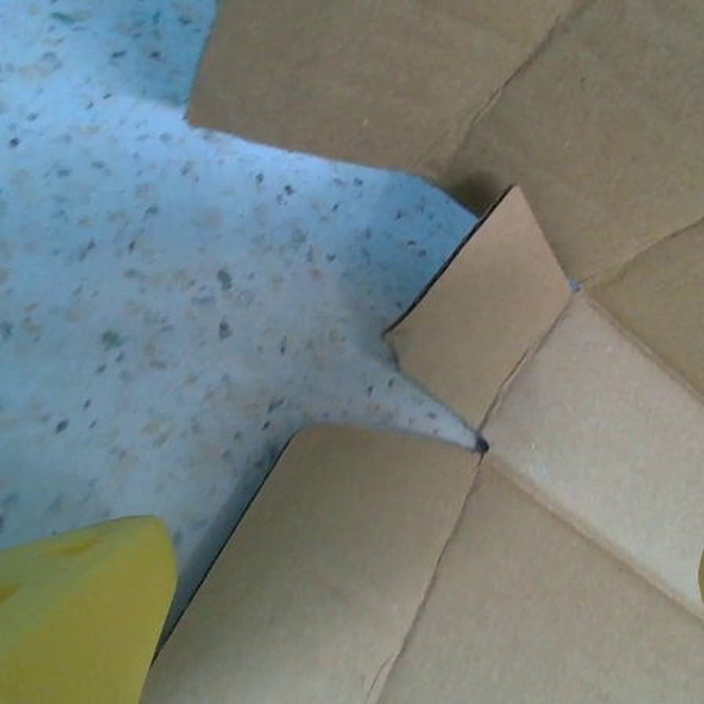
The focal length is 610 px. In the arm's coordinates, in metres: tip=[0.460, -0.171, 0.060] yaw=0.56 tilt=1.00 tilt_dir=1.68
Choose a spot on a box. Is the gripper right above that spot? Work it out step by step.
Box: at (492, 558)
Going straight down, the gripper lands at: (314, 555)
Error right in the picture: about 0.048 m
Error up in the picture: about 0.001 m
Picture right, in the arm's axes = (cos(yaw), sin(yaw)) = (cos(0.56), sin(0.56)) = (0.847, 0.531)
Picture up, in the arm's axes = (-sin(yaw), cos(yaw)) = (-0.531, 0.847)
Move = error right * picture right + error up * picture up = 0.048 * (0.847, 0.531) + 0.001 * (-0.531, 0.847) = (0.040, 0.026) m
Target = tip + move = (0.460, -0.171) + (0.040, 0.026) = (0.500, -0.145) m
Length of the move = sqrt(0.040^2 + 0.026^2) = 0.048 m
Lined up (within 0.02 m)? 0.048 >= 0.02, so no
